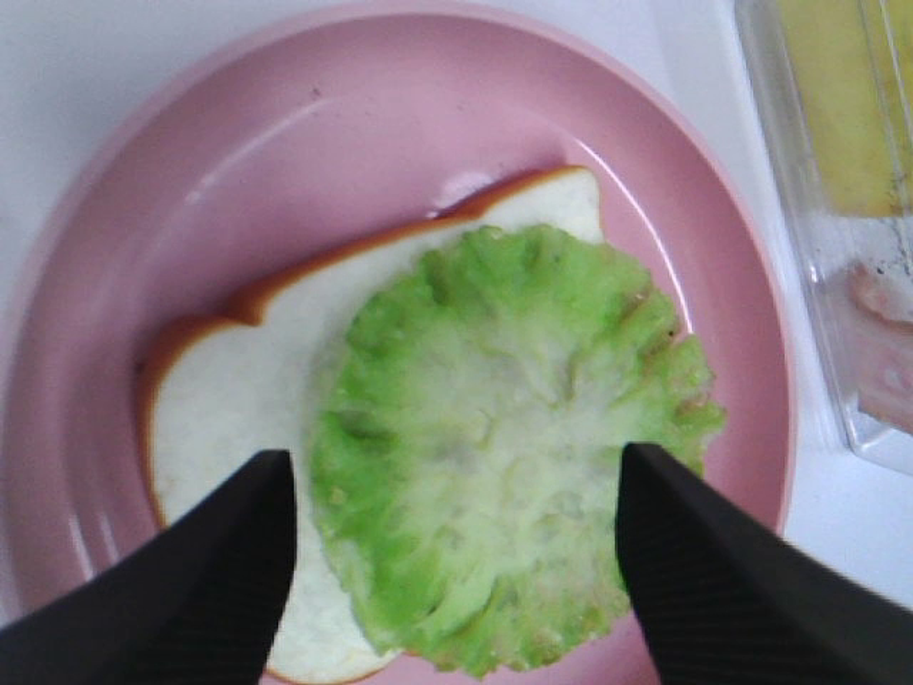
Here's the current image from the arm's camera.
Prompt: Closer to the jaws, the pink plate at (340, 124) or is it the bread slice?
Response: bread slice

